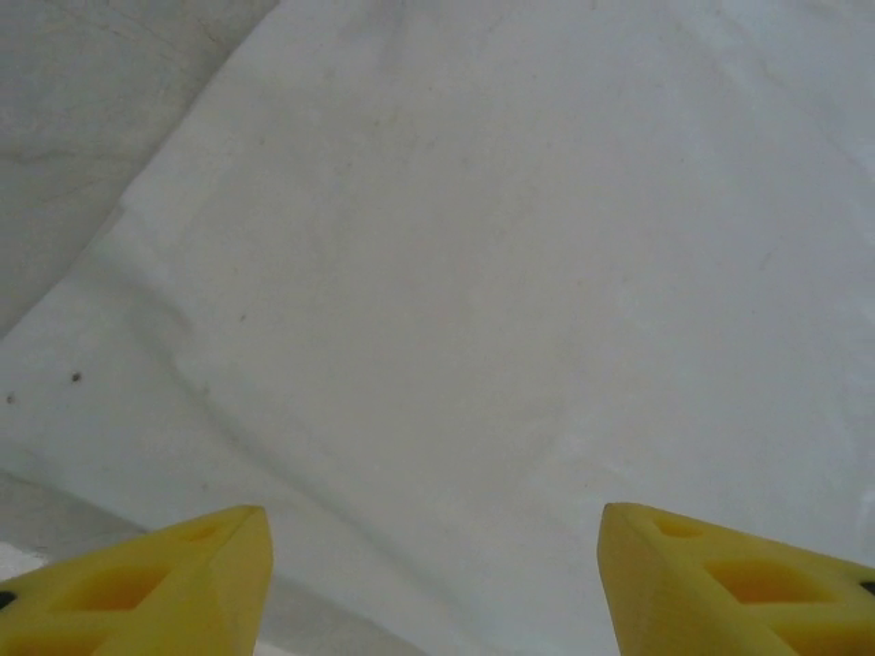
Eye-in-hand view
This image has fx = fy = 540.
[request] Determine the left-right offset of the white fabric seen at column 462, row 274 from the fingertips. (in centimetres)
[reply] 1.3 centimetres to the right.
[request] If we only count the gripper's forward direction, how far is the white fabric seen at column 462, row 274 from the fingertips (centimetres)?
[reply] Around 14.2 centimetres.
